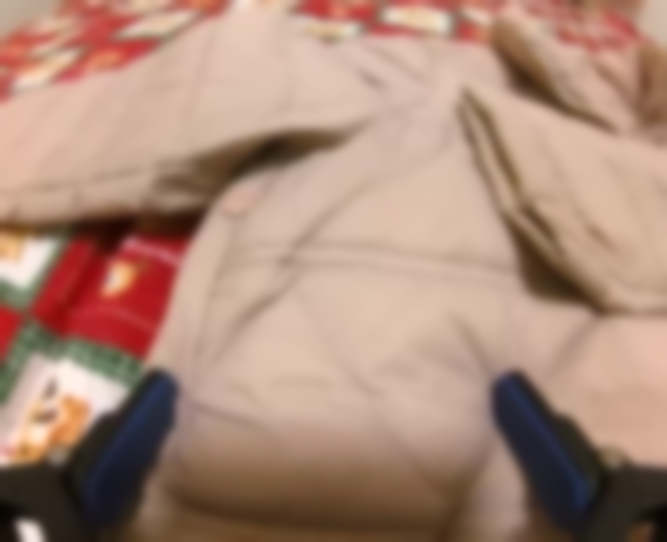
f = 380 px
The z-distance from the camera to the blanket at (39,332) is 0.119m.
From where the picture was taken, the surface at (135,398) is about 0.083m away.
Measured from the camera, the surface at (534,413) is 0.078m away.
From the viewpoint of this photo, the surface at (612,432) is 0.079m away.
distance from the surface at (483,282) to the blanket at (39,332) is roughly 0.169m
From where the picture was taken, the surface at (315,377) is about 0.093m away.
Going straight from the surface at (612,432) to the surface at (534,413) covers 0.033m.
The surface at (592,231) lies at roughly 0.119m from the camera.
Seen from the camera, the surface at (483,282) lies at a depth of 0.115m.
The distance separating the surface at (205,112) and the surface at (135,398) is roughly 0.113m.
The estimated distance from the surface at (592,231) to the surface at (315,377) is 0.113m.
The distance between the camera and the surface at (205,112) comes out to 0.140m.
